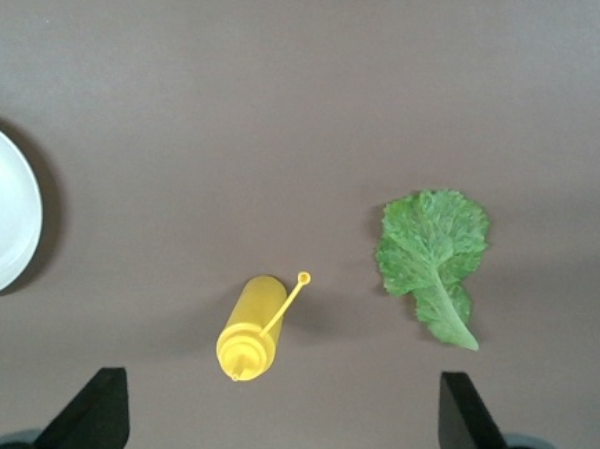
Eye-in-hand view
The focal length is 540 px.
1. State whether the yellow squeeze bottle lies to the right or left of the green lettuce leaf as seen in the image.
left
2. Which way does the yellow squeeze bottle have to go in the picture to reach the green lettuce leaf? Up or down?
up
